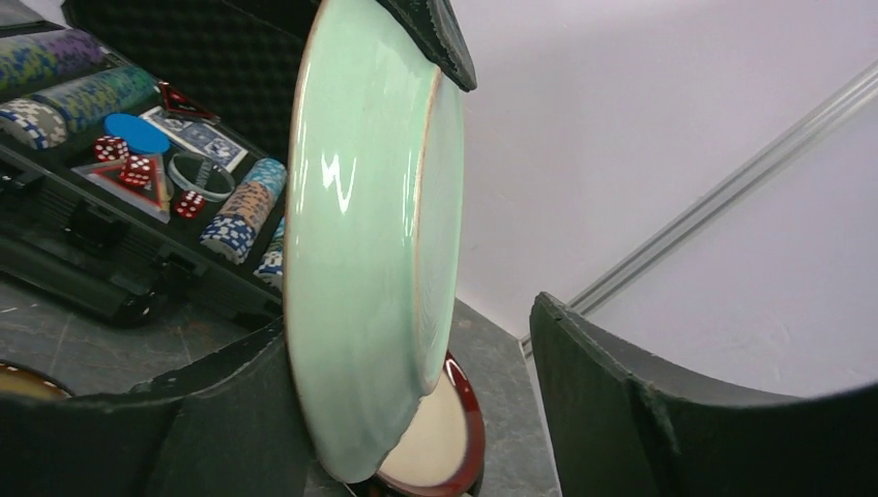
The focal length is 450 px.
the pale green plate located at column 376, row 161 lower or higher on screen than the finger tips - Higher.
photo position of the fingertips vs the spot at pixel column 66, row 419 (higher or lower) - Higher.
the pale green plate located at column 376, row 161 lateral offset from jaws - Left: 13 millimetres.
